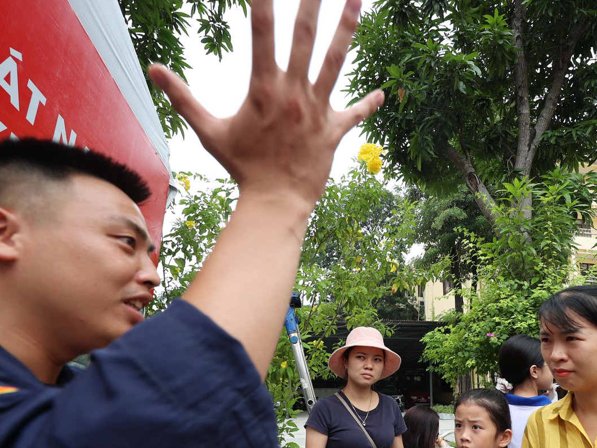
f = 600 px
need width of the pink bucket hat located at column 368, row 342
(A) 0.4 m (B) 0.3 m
(B) 0.3 m

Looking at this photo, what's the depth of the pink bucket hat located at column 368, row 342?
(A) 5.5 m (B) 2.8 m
(B) 2.8 m

